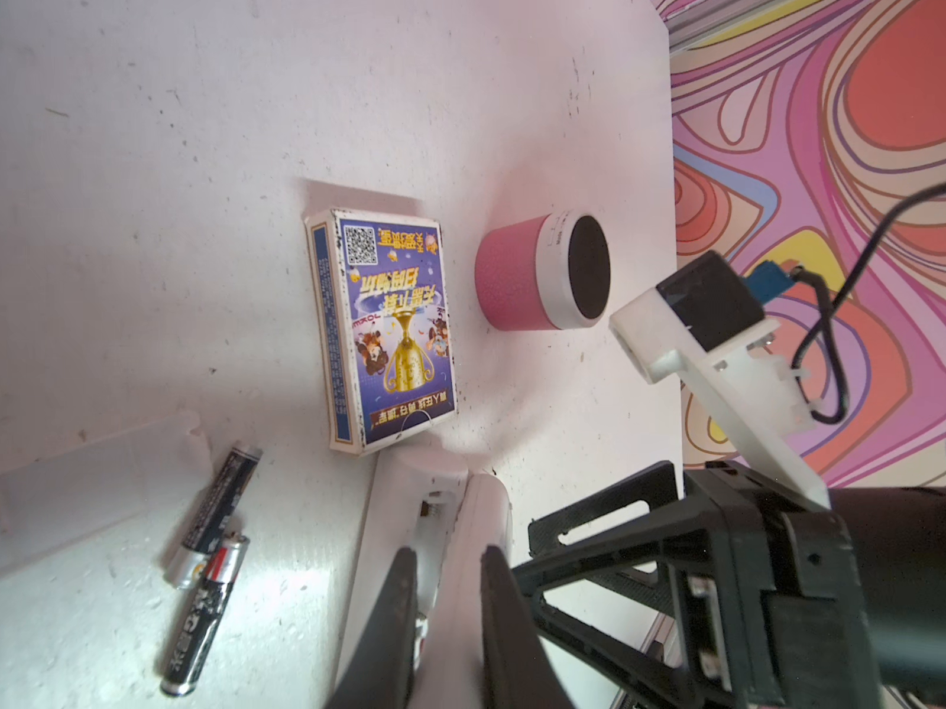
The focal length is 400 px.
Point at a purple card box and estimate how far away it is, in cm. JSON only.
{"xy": [397, 331], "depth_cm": 16.7}
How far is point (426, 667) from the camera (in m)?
0.06
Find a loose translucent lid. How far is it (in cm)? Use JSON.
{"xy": [47, 491], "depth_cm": 10.2}
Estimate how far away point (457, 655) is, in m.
0.06
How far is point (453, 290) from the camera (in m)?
0.22
